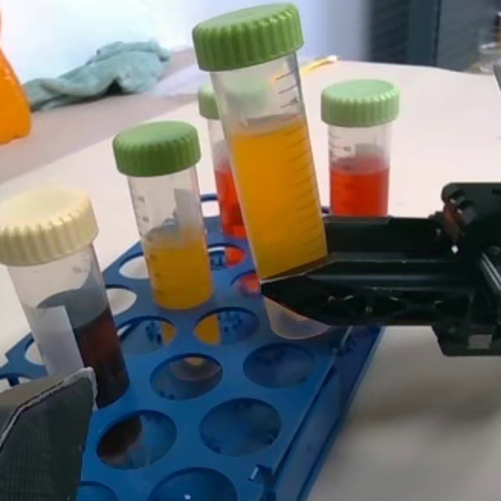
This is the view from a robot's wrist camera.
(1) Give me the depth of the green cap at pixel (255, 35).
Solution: 176 mm.
